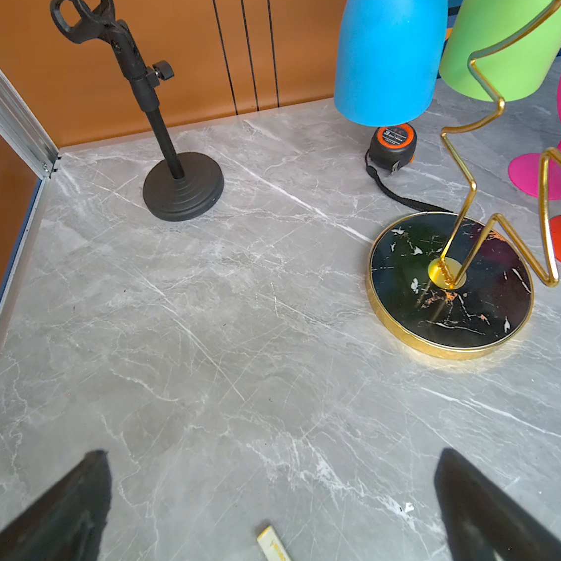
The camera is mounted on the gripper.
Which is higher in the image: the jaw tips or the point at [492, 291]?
The point at [492, 291].
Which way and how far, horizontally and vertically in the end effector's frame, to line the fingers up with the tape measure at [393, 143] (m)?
Right 0.15 m, up 0.04 m.
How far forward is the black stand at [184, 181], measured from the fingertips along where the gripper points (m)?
Approx. 0.39 m.
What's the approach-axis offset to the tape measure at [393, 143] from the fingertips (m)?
Approx. 0.38 m.
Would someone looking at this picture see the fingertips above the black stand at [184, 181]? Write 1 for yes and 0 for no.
0.
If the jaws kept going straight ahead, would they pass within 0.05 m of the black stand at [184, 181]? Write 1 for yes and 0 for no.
0
